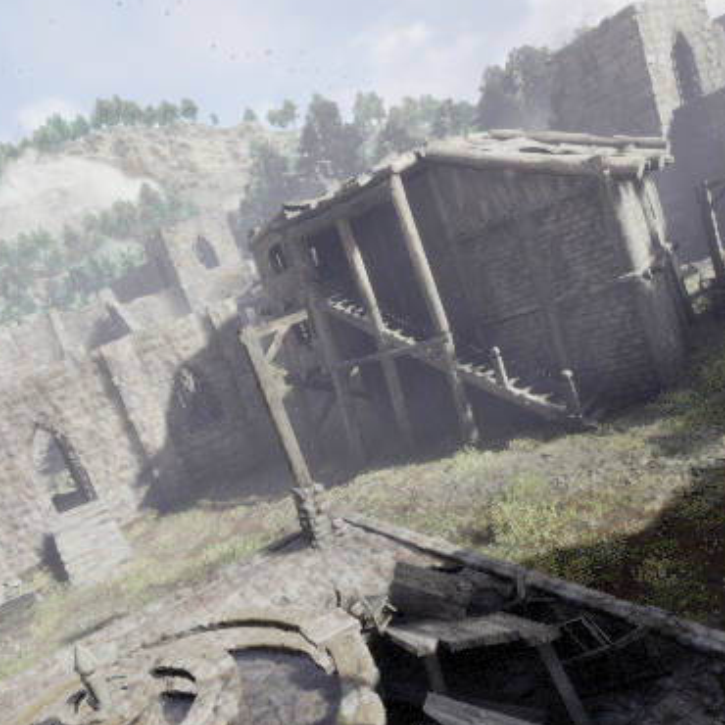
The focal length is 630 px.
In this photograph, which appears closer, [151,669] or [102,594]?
[151,669]

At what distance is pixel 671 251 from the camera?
23189 millimetres

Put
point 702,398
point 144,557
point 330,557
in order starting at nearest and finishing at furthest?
point 330,557
point 702,398
point 144,557

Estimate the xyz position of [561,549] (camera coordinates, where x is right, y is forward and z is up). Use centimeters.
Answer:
(390, 1291, -383)

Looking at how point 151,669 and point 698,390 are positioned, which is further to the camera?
point 698,390

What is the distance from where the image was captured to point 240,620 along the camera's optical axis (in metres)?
8.94

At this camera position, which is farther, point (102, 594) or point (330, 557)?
point (102, 594)

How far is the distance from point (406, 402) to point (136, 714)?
774 inches

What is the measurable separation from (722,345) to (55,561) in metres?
24.7

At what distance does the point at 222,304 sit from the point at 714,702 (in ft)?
80.6

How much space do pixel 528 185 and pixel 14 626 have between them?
2159cm

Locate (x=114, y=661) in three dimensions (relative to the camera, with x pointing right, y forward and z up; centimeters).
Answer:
(-388, 883, -468)

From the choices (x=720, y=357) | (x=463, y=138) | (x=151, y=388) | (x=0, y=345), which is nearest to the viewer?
(x=720, y=357)

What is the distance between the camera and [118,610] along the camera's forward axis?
1694 centimetres

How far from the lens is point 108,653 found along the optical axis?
894 cm

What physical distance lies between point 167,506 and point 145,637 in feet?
57.8

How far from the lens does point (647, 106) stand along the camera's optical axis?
3122 cm

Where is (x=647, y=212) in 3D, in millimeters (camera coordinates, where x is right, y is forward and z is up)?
(8493, 21766, 4360)

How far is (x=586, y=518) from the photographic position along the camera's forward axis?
13.8m

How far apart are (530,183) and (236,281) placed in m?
37.1

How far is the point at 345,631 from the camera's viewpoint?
7.65 m

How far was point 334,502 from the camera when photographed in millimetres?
20199

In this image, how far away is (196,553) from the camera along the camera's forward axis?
20590 millimetres
